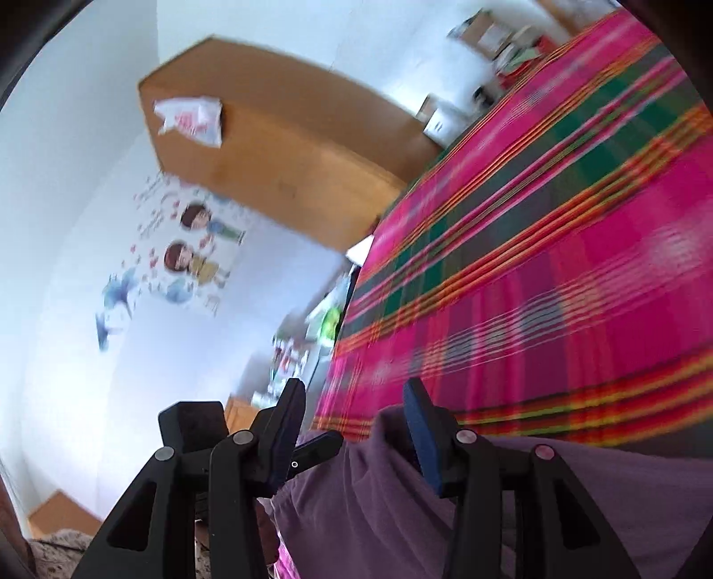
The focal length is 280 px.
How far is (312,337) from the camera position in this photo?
97.2 cm

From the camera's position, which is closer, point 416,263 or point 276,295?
point 416,263

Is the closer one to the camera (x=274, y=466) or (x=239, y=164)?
(x=274, y=466)

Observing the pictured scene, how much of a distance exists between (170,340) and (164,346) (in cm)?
5.2

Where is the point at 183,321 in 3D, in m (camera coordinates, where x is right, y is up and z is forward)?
(-0.981, -0.051, 1.368)

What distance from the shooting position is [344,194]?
3.864ft

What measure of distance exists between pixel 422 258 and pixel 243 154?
3.960 feet

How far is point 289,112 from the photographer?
0.866m

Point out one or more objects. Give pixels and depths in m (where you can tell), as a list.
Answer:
- purple garment [379,498]
- wooden cupboard [290,142]: 0.951 m
- plaid blanket [556,267]: 0.126 m

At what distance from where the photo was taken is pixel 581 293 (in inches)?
4.11

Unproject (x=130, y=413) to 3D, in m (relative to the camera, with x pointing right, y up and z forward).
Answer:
(-1.336, -0.603, 1.153)

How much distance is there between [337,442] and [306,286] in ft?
4.989

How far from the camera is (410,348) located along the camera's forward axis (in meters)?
0.244

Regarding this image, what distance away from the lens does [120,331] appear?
1200 millimetres

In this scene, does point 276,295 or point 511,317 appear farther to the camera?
point 276,295

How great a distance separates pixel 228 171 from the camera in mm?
1240

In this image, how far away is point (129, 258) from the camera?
1263mm
